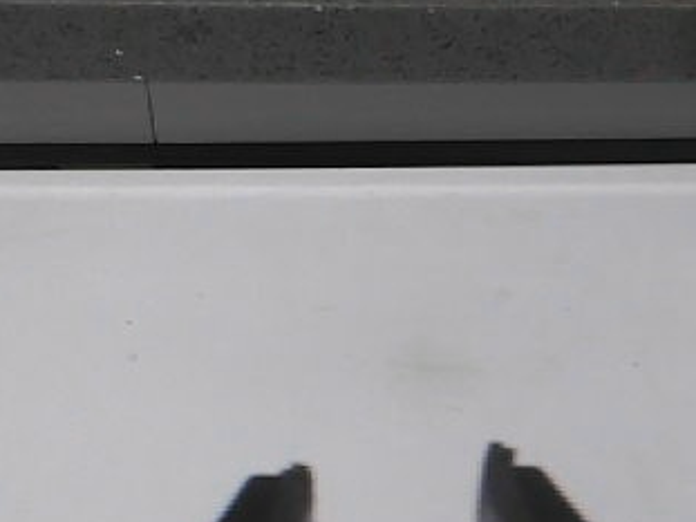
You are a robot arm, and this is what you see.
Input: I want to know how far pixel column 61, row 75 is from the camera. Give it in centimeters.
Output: 49.7
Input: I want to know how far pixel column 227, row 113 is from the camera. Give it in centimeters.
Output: 52.7
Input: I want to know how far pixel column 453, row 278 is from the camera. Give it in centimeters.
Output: 49.3
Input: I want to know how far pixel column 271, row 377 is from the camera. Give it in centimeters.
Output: 45.7
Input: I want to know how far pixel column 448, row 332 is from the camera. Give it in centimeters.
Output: 47.2
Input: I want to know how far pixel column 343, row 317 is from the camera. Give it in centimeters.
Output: 47.8
